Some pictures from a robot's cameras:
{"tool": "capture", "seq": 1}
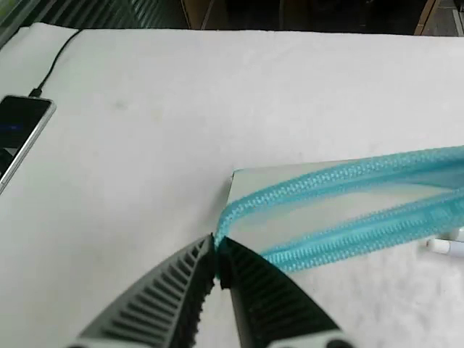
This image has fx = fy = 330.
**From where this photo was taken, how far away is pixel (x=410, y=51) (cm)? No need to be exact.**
35 centimetres

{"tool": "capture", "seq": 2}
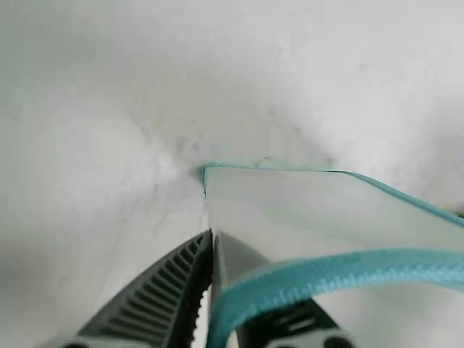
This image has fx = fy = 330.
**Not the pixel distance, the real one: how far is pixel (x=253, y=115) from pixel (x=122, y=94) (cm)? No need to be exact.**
11 centimetres

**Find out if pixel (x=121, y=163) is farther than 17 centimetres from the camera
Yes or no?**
yes

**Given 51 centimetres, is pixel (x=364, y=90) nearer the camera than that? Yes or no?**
yes

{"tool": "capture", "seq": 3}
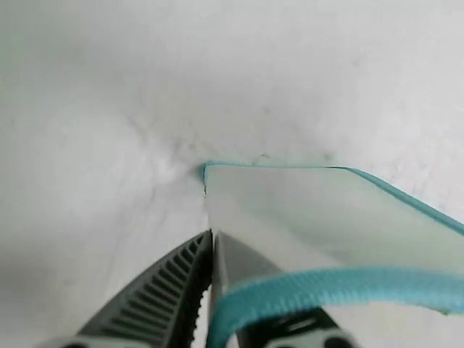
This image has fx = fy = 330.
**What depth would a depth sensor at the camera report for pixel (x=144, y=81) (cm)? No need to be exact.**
26 centimetres

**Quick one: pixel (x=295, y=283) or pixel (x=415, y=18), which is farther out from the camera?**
pixel (x=415, y=18)

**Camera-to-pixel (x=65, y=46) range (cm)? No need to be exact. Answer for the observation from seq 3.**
25 centimetres

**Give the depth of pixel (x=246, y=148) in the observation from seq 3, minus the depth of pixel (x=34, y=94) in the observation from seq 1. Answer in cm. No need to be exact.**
-16 centimetres

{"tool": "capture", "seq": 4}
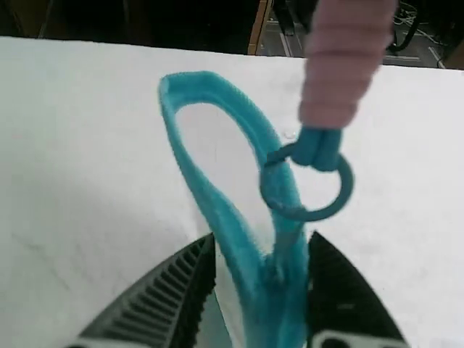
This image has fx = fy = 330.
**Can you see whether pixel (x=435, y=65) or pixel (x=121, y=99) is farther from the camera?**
pixel (x=435, y=65)

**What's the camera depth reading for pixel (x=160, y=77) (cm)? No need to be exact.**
43 centimetres

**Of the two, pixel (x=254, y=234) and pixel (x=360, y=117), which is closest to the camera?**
pixel (x=254, y=234)

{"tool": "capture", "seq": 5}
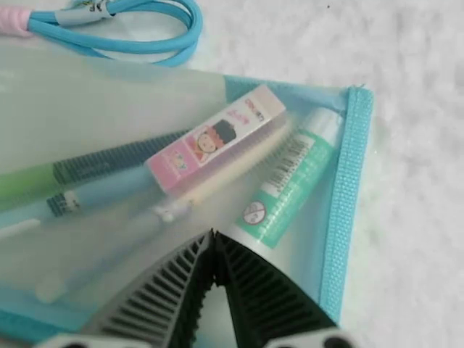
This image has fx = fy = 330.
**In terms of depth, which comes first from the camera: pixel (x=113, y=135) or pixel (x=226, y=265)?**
pixel (x=226, y=265)

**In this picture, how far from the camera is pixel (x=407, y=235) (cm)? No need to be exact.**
16 centimetres

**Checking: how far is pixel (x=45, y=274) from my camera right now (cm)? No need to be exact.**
16 centimetres

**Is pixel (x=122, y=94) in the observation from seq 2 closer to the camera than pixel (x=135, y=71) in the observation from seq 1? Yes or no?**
yes

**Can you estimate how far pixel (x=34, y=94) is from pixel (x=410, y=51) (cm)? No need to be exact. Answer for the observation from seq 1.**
46 centimetres

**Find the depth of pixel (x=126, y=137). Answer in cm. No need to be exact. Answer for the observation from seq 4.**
38 centimetres

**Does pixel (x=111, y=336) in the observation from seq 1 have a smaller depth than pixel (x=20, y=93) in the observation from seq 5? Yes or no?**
yes

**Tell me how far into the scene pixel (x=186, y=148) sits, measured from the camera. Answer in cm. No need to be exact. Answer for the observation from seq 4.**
38 centimetres

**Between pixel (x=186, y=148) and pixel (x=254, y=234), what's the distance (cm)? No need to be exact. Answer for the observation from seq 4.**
13 centimetres

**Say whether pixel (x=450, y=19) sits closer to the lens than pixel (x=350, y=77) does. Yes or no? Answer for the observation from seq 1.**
no

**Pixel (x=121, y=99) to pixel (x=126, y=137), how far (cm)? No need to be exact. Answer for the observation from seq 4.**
6 centimetres

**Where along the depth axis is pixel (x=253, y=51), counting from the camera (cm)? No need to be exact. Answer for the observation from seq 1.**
39 centimetres

